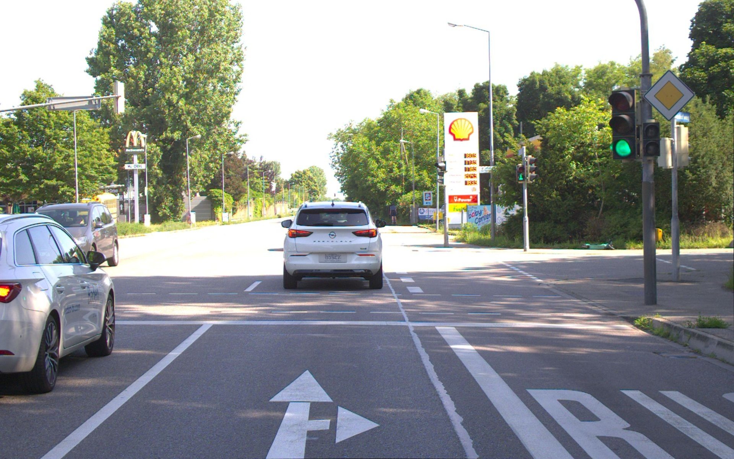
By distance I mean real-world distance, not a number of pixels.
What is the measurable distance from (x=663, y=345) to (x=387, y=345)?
10.7 feet

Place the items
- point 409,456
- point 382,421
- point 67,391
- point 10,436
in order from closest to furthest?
point 409,456 → point 10,436 → point 382,421 → point 67,391

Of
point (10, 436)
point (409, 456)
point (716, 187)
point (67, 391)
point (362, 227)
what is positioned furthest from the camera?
point (716, 187)

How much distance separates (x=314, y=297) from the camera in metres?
21.6

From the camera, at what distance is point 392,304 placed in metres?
20.1

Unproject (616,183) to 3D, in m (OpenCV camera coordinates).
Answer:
(9.04, -1.47, 46.97)

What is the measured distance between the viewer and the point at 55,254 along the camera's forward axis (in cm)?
979

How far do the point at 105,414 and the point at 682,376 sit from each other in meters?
5.55

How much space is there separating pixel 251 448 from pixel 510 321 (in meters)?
9.80

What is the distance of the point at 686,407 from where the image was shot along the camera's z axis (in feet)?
33.7

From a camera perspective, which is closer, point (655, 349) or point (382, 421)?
point (382, 421)

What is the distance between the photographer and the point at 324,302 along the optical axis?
67.2 feet

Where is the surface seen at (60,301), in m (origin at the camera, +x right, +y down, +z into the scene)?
(-2.44, 0.61, 10.53)

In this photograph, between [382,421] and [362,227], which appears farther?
[362,227]

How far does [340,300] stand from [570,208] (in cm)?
2869

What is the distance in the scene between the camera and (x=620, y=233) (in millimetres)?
46161

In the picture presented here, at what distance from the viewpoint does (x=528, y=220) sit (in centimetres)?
5029

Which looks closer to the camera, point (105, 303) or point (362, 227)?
point (105, 303)

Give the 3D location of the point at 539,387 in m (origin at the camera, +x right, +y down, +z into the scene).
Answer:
(1.51, 1.39, 11.31)

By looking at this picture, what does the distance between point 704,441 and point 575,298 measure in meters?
13.6

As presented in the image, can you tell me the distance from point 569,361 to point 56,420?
5875 millimetres

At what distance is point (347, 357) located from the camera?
13173 millimetres

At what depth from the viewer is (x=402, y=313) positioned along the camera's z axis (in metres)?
18.6
